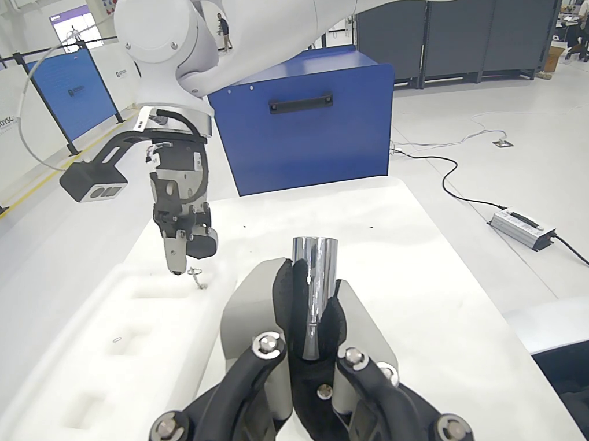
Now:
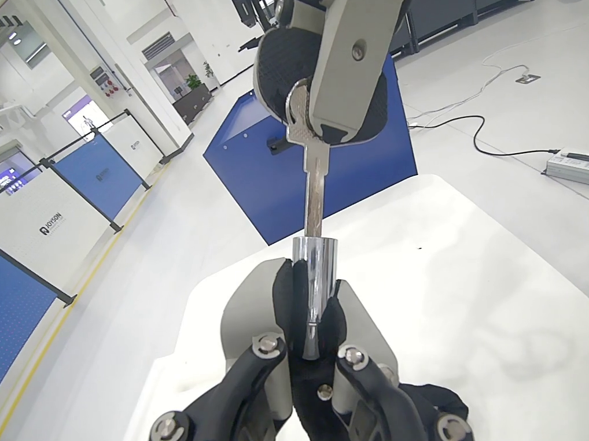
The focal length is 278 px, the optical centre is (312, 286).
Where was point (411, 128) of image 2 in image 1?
[395, 150]
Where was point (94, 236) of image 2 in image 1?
[46, 152]
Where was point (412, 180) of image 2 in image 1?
[382, 179]
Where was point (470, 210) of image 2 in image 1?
[418, 210]
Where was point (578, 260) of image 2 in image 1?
[494, 297]
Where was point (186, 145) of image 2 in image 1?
hidden
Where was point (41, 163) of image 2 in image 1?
[13, 58]
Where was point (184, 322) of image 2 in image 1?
[141, 240]
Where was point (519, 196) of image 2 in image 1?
[465, 236]
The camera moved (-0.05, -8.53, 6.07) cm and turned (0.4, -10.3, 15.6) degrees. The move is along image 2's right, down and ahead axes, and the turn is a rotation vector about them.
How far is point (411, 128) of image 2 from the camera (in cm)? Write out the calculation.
Same point in image 1: (395, 150)
Lens distortion: small
Corrected for the turn = (395, 150) rotated by (-0.4, 10.3, -15.6) degrees = (409, 119)
Shift in y = 119 − 128 = -9 px, too small to triangulate
Depth ≈ 209.2 cm
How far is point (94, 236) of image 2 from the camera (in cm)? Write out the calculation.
Same point in image 1: (46, 152)
Lens distortion: too large to triangulate
Depth ≈ 358.1 cm
